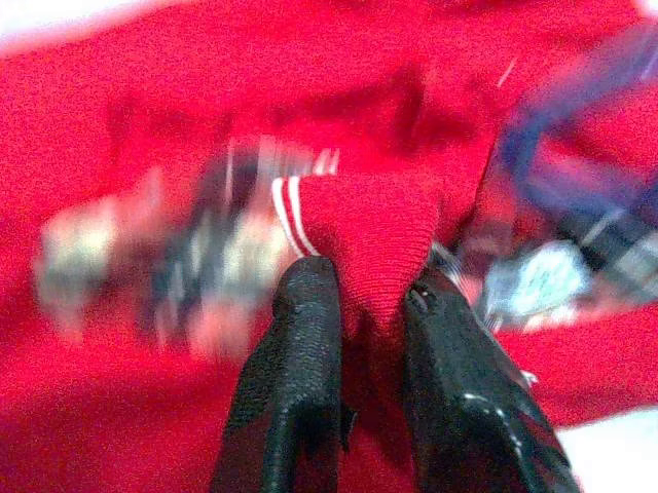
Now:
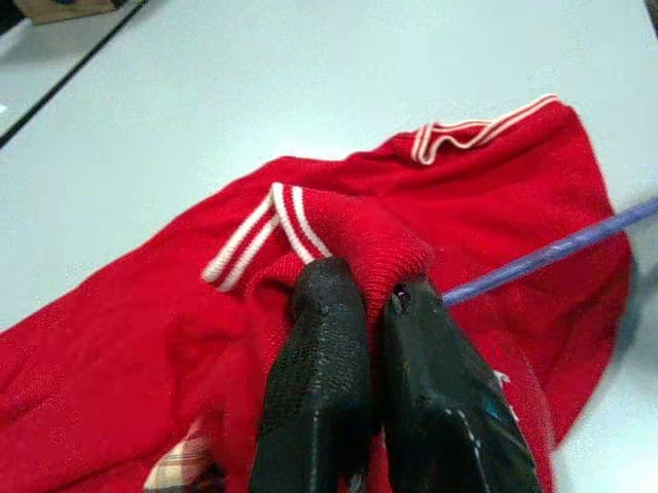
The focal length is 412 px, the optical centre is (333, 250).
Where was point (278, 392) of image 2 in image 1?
on the gripper
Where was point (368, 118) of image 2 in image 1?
out of view
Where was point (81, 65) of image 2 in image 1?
out of view
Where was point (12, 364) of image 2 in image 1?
out of view
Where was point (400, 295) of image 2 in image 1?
on the gripper
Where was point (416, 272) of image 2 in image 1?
on the gripper
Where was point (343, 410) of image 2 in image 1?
on the gripper
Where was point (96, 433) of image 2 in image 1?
out of view
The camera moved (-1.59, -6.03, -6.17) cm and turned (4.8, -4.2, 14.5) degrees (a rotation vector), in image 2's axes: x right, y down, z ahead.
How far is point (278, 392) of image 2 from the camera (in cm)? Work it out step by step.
Match in image 1: it moves with the camera, so can't triangulate
Depth by eye ≈ 6.1 cm
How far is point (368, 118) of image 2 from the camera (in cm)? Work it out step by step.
Match in image 1: out of view, so can't triangulate
Depth by eye ≈ 37.1 cm
